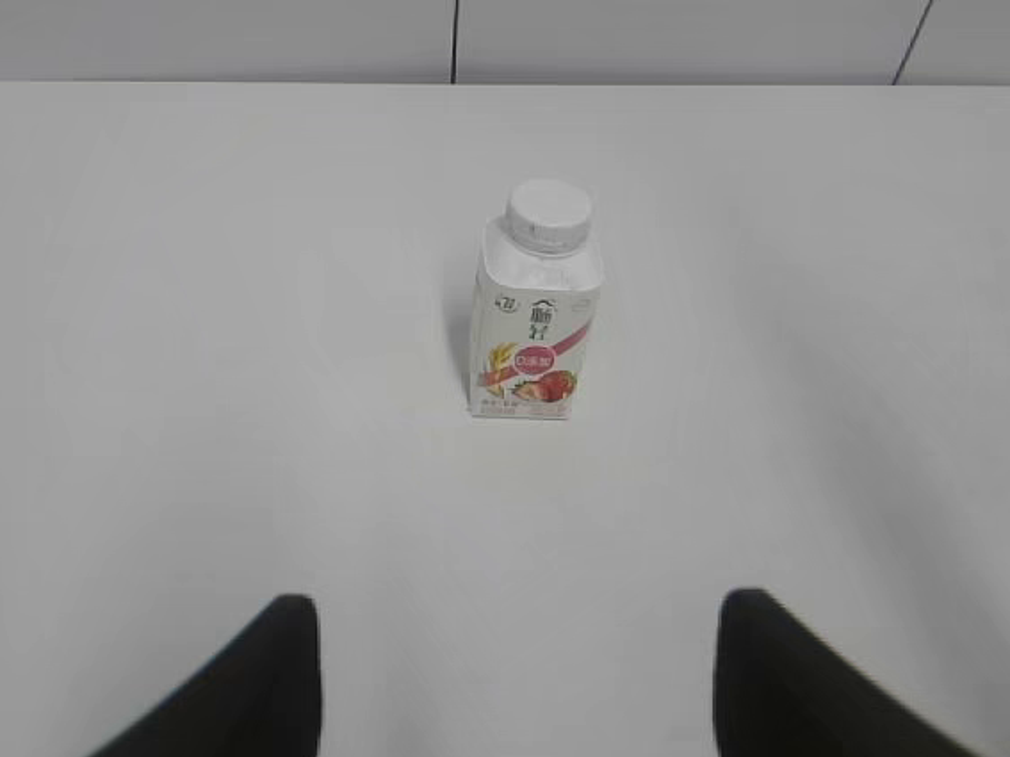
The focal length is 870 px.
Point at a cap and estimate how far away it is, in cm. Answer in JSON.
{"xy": [547, 214], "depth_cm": 39.4}
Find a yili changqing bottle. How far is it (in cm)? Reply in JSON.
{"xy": [537, 321], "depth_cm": 41.4}
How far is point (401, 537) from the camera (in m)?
0.412
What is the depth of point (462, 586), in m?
0.397
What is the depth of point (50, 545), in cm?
39.4
